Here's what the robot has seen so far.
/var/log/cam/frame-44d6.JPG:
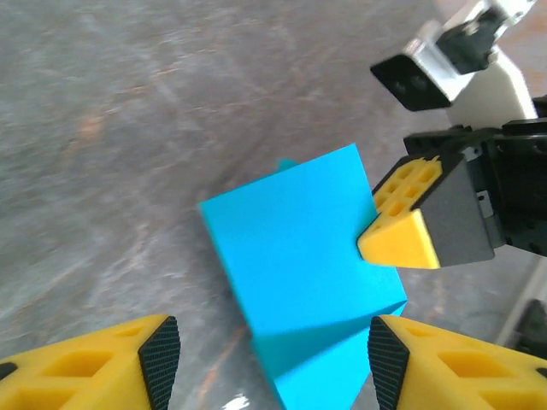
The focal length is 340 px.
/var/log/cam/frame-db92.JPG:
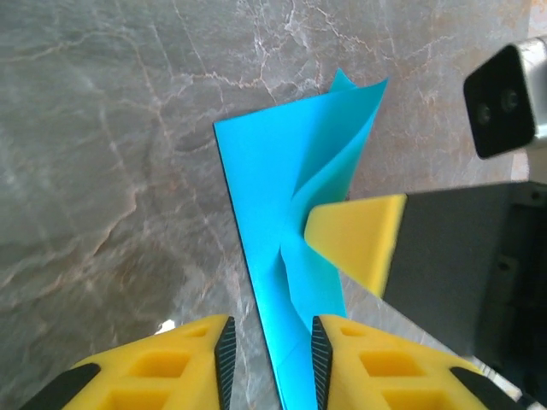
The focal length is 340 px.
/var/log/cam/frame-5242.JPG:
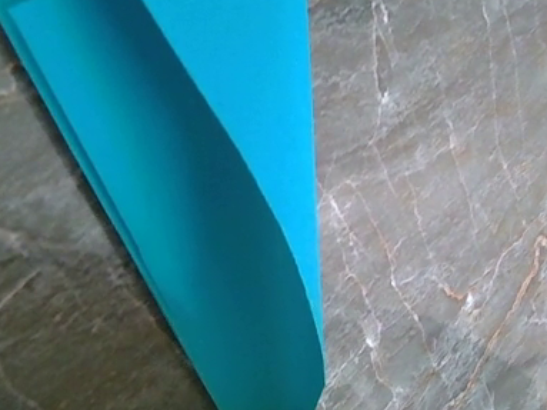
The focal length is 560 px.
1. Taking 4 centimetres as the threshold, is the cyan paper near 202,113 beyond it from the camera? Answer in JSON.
{"estimate": true}
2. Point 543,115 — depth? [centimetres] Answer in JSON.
{"estimate_cm": 13.9}
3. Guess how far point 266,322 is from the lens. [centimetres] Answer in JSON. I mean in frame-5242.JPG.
{"estimate_cm": 8.3}
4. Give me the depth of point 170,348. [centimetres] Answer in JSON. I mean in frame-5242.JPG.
{"estimate_cm": 8.0}
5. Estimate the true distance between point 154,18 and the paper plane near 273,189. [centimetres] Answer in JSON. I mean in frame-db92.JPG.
{"estimate_cm": 6.3}
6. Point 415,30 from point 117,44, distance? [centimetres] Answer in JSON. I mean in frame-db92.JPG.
{"estimate_cm": 18.2}
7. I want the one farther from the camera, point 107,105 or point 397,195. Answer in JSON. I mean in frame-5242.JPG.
{"estimate": "point 397,195"}
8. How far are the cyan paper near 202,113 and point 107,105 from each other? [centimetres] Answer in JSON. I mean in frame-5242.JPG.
{"estimate_cm": 1.1}
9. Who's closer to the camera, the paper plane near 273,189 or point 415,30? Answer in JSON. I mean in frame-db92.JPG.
{"estimate": "paper plane near 273,189"}
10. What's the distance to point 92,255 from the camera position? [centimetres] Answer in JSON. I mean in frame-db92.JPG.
{"estimate_cm": 8.0}
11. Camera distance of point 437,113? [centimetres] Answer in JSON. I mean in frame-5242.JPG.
{"estimate_cm": 11.0}
